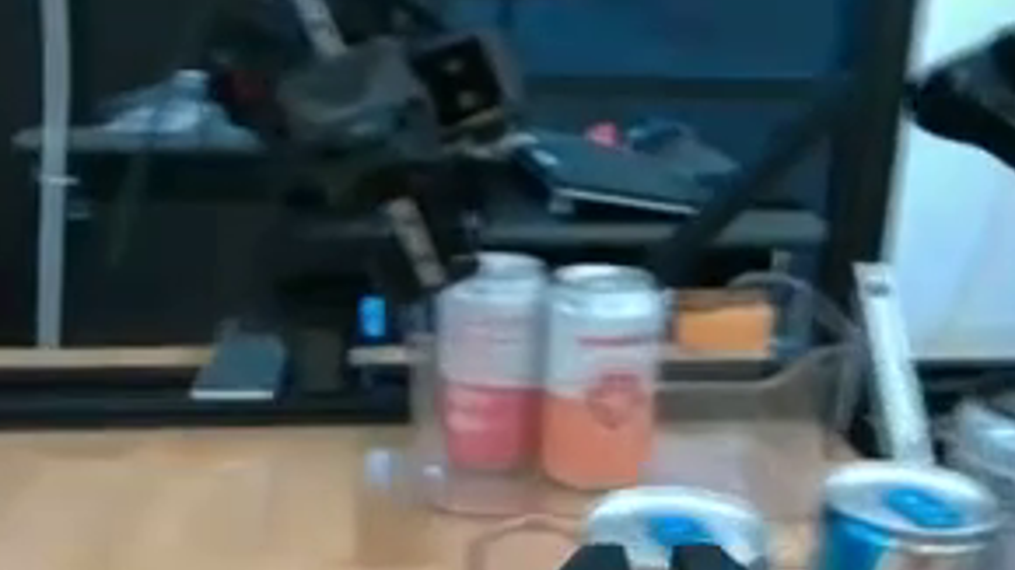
<question>With the silver can at (x=649, y=519) as the destination, does the red can at (x=509, y=291) travel closer to the camera or farther from the camera?</question>
<answer>closer</answer>
<question>is a 40 millimeters opening between the fingers too small for the red can at (x=509, y=291)?</question>
<answer>yes</answer>
<question>quick one: in the image, would the red can at (x=509, y=291) go down or up to get to the blue-topped can at (x=911, y=515)?</question>
<answer>down</answer>
<question>Taking the red can at (x=509, y=291) as the fixed target, in which direction, right or left, must the blue-topped can at (x=911, y=515) travel within the frame?</question>
<answer>left</answer>
<question>Keeping the silver can at (x=649, y=519) where it is, which way must the blue-topped can at (x=911, y=515) be moved to reach it, right or left?</question>
<answer>left</answer>
<question>If a person carried the red can at (x=509, y=291) to the blue-topped can at (x=911, y=515), would they be moving it farther from the camera or closer to the camera?</question>
<answer>closer</answer>
